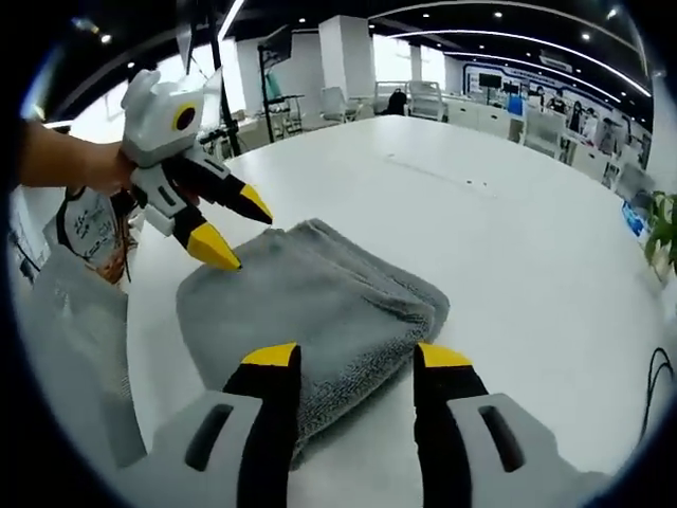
[INFO] pixel (341, 220) observed depth: 30.0 centimetres
[INFO] camera-nearest of pixel (509, 246) and pixel (305, 294): Pixel (305, 294)
[INFO] pixel (341, 220) to pixel (256, 77) dist: 480.7 centimetres
[INFO] pixel (363, 267) depth from viewpoint: 19.8 centimetres
